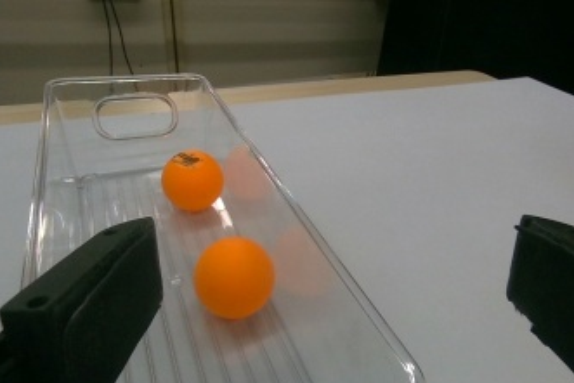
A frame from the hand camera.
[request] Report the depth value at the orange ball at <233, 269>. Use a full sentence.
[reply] The orange ball at <233, 269> sits 18.0 centimetres from the camera.
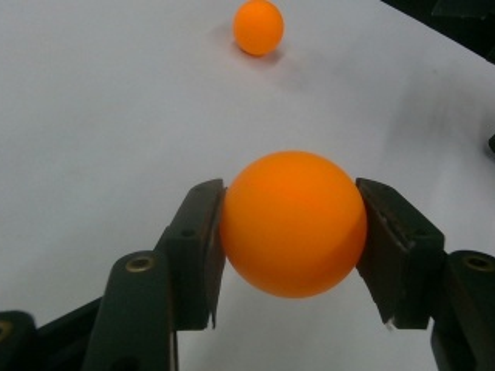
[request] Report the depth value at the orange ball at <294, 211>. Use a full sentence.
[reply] The orange ball at <294, 211> sits 7.2 centimetres from the camera.
